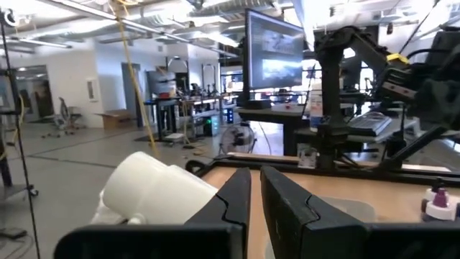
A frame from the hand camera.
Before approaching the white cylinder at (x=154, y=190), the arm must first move 110 mm to the left and 118 mm down.
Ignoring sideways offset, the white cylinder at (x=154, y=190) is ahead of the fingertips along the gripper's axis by 160 mm.
